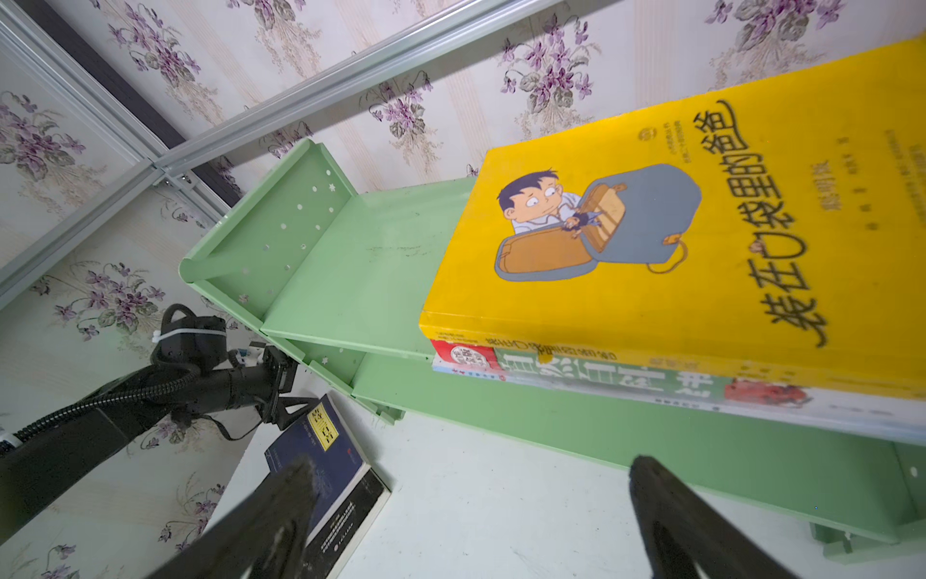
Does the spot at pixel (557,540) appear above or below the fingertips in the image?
Below
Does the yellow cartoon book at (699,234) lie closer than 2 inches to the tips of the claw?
No
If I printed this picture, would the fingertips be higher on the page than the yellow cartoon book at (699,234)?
No
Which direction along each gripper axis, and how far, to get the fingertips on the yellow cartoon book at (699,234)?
Right 4.0 inches / up 1.7 inches / forward 3.0 inches
